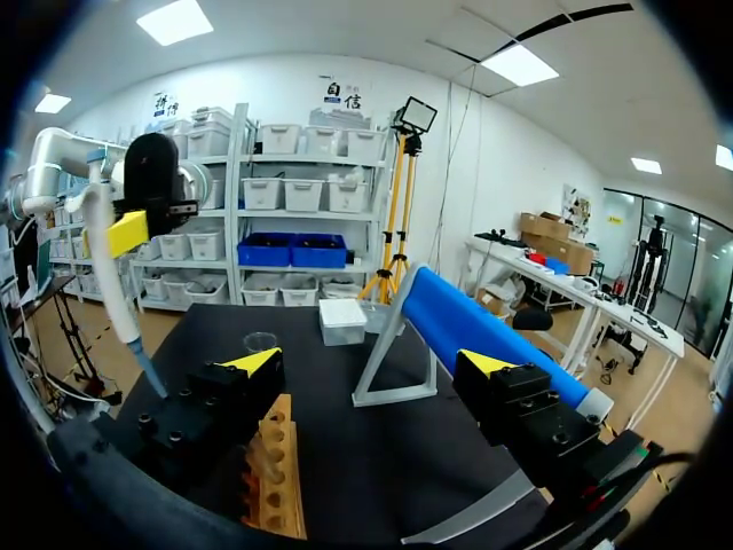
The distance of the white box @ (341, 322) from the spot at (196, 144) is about 186 cm.
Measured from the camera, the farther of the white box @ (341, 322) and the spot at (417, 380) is the white box @ (341, 322).
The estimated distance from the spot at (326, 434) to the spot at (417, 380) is 22 cm.
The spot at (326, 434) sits 32 cm from the camera.
